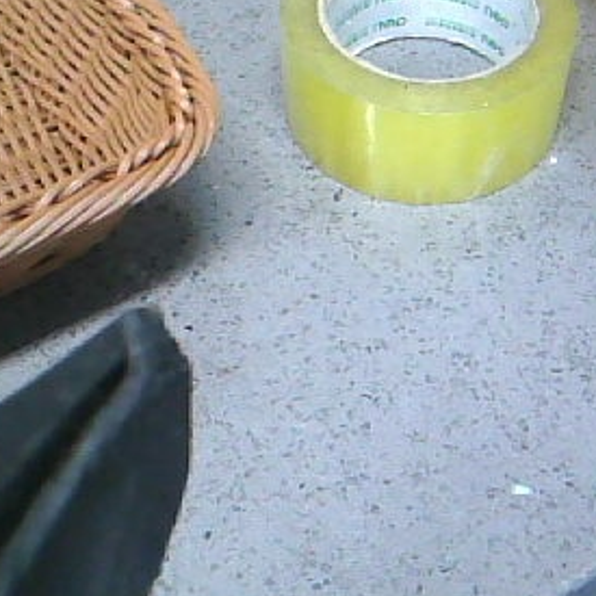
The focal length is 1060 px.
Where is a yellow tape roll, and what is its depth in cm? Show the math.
Location: (402, 139)
Edges: (284, 62), (568, 62)
Apparent size = 568 - 284 = 284 px
Actual size ~ 10.1 cm
Depth = focal length * actual size / apparent size = 1060 * 10.1 / 284 = 37.7 cm
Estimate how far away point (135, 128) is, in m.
0.352
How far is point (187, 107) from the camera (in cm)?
32.2
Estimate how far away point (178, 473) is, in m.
0.110
